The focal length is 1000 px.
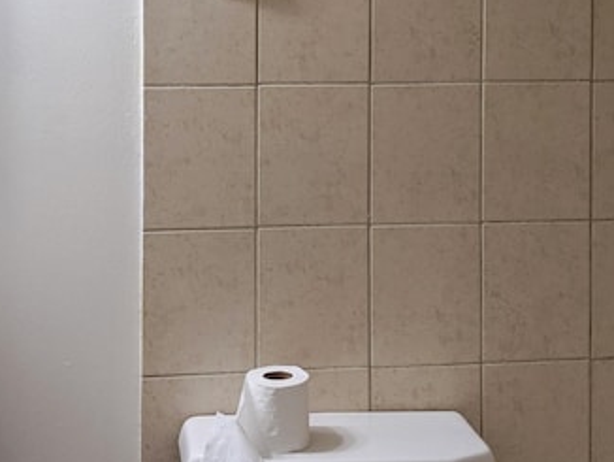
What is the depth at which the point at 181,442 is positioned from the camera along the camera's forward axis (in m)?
1.56

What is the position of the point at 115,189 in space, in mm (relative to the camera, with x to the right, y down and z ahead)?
(-315, -68, 1620)

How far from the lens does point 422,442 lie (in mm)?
1545

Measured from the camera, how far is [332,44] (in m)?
1.61

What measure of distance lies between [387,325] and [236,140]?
0.40 meters

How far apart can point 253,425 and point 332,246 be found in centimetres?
34

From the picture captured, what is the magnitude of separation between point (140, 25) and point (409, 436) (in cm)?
78

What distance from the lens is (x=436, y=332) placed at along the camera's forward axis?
1.70 meters

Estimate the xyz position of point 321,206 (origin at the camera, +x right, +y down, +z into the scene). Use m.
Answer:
(0.02, -0.04, 1.64)

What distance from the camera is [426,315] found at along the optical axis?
169 cm

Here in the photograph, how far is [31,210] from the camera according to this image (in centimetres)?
160

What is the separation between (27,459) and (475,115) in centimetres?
94

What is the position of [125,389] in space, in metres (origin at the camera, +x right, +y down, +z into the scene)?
(-0.30, 0.26, 1.65)

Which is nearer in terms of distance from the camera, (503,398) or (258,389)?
(258,389)

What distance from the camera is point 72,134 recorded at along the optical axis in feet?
5.25

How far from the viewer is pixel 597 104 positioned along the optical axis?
171 centimetres

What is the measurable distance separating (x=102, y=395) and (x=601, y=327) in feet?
2.81

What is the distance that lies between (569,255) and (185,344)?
67 centimetres

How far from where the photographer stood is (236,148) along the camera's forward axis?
1.60 metres
